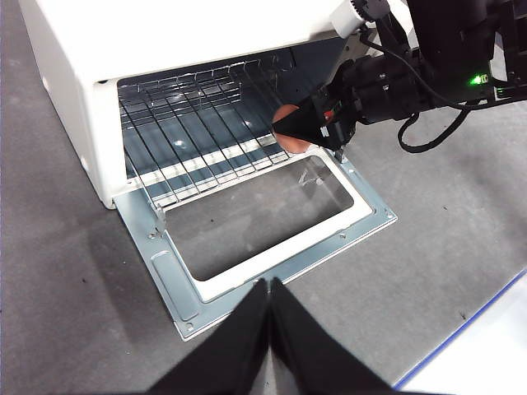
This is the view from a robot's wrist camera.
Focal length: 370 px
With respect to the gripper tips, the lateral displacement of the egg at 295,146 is 28 mm to the right.
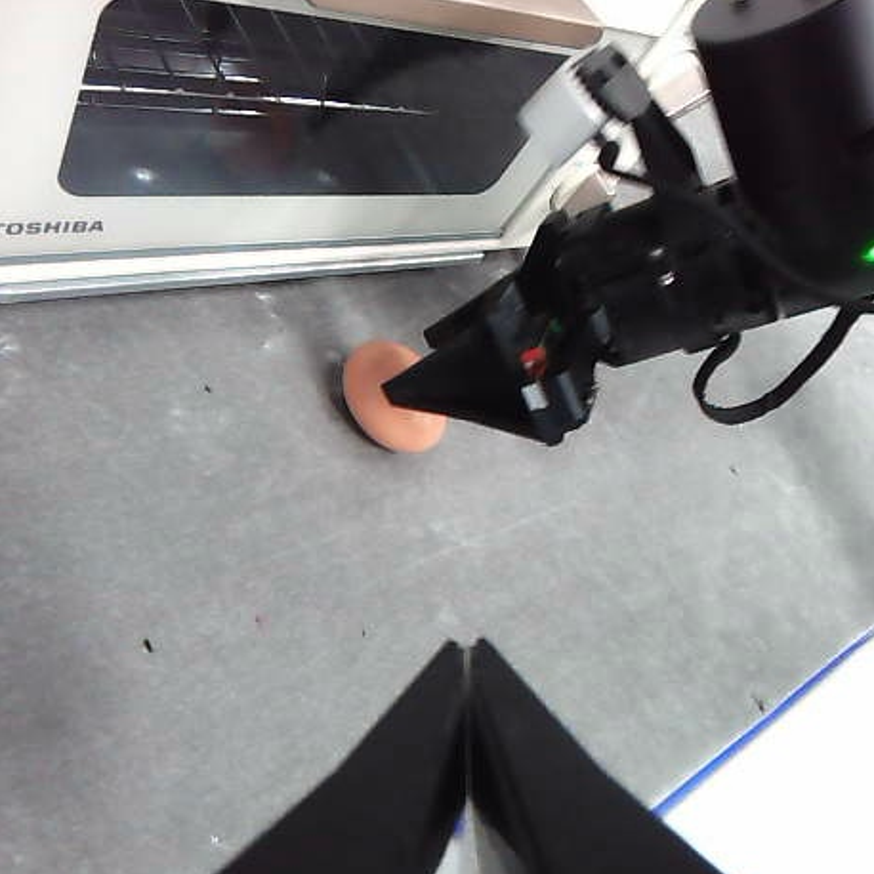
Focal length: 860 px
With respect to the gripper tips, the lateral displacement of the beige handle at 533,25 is 22 mm to the right.
